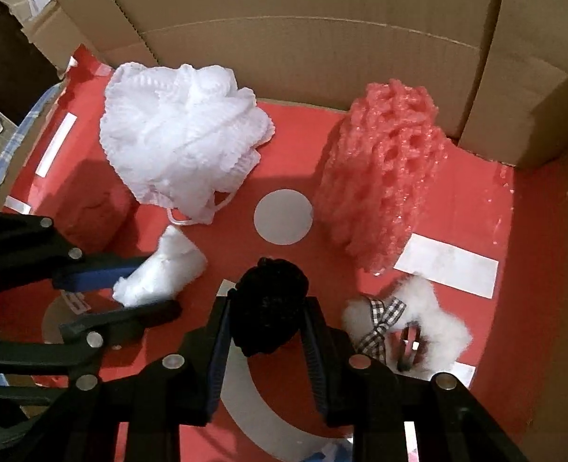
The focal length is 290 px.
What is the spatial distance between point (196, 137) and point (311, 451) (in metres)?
0.157

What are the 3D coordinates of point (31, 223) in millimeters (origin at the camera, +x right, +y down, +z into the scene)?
(-132, -4, 110)

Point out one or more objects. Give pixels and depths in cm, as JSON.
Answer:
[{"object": "cardboard box", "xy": [313, 16], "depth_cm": 11.1}, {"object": "black pom-pom", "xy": [269, 304], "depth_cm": 10.8}]

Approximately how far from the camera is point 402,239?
0.364 feet

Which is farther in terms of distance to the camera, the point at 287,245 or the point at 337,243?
the point at 287,245

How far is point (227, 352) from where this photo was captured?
3.92 inches

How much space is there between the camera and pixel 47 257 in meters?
0.105

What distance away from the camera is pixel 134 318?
11.6cm

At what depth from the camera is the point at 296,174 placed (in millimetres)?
163

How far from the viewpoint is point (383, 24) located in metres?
0.101

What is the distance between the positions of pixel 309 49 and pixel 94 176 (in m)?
0.177

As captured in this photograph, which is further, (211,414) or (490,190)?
(490,190)

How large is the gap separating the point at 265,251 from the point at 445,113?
4.91 inches

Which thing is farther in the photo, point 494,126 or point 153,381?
point 494,126

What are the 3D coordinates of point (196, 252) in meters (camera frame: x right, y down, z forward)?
(-0.042, 0.011, 0.136)

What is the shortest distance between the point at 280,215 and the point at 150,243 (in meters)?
0.084

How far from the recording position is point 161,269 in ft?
0.419

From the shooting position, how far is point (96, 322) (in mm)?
102
